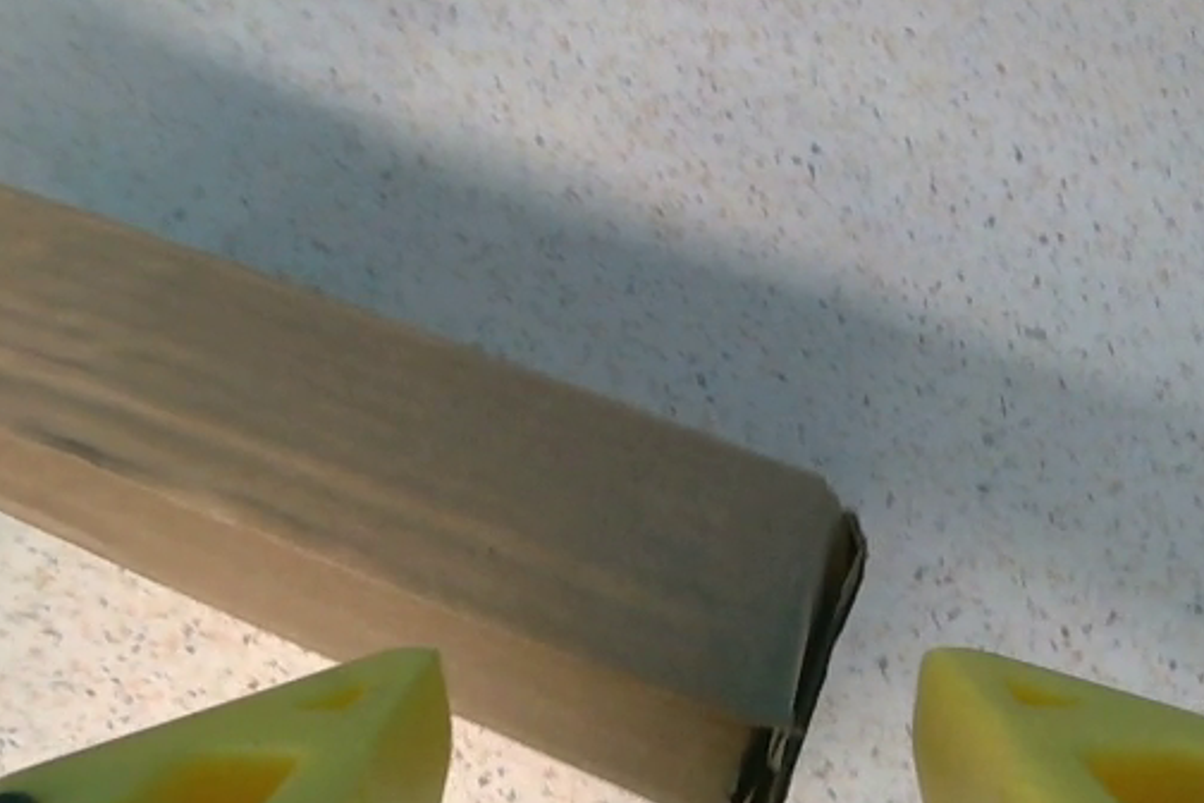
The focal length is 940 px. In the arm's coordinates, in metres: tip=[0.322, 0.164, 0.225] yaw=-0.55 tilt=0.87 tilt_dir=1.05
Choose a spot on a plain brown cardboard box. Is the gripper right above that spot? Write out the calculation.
Plain brown cardboard box: at (629, 586)
Spot straight below the gripper: (690, 708)
Error right in the image ≈ -0.009 m
Error up in the image ≈ 0.017 m
Image right, in the arm's axes = (cos(yaw), sin(yaw)) = (cos(-0.55), sin(-0.55)) = (0.853, -0.523)
Image up, in the arm's axes = (-sin(yaw), cos(yaw)) = (0.523, 0.853)
Move = error right × image right + error up × image up = -0.009 × (0.853, -0.523) + 0.017 × (0.523, 0.853) = (0.001, 0.019) m
Target = tip + move = (0.322, 0.164) + (0.001, 0.019) = (0.323, 0.183) m
Distance to move = √(0.001² + 0.019²) = 0.019 m
Lined up (within 0.02 m)? 0.019 < 0.02, so yes
